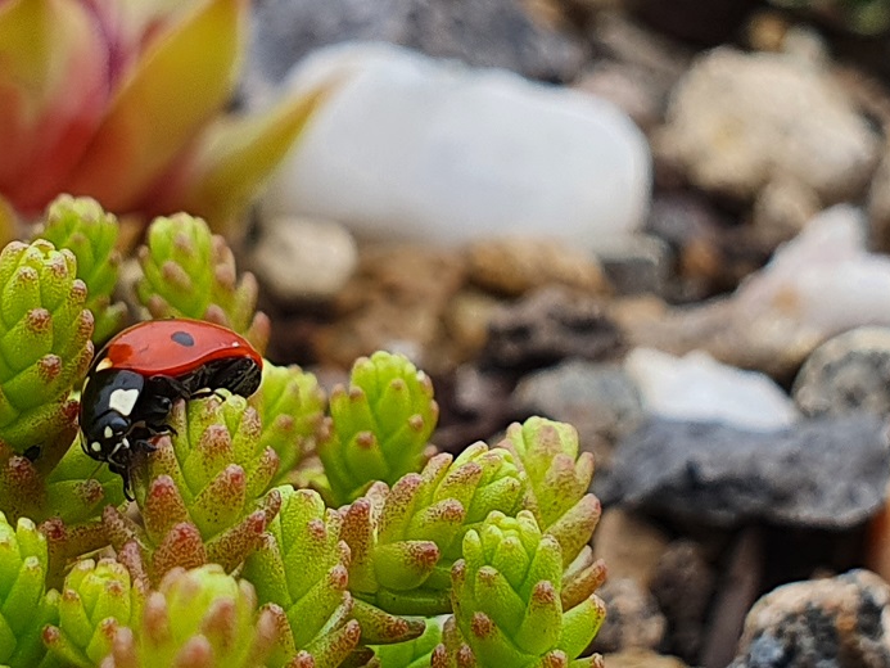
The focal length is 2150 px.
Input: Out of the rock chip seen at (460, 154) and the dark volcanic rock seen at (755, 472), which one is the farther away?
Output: rock chip
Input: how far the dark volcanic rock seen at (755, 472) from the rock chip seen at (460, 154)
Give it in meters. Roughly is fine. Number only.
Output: 0.05
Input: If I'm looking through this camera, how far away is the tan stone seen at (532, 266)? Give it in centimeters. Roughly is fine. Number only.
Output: 15
